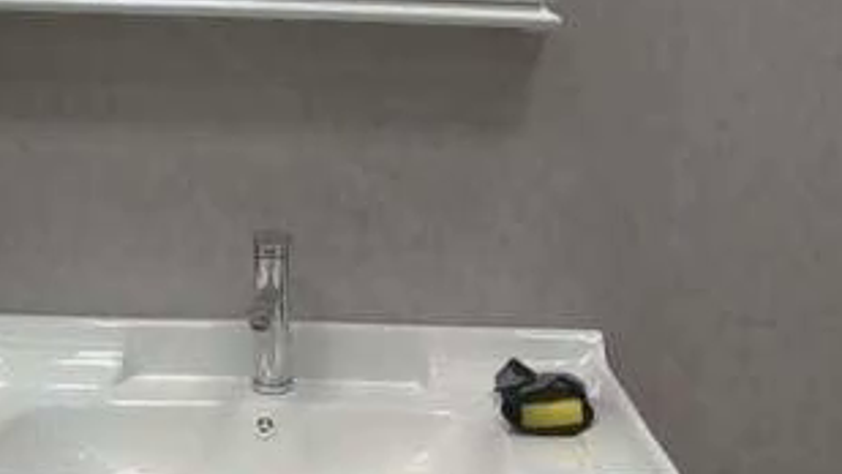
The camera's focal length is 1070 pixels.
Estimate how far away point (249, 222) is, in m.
1.303
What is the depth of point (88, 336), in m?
1.294
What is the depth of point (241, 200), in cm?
129.8
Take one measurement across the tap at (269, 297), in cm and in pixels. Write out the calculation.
Real size ≈ 19.3 cm
Endpoints: (268, 232), (271, 393)
Size in the image = √((271 - 268)² + (393 - 232)²) = 161 px
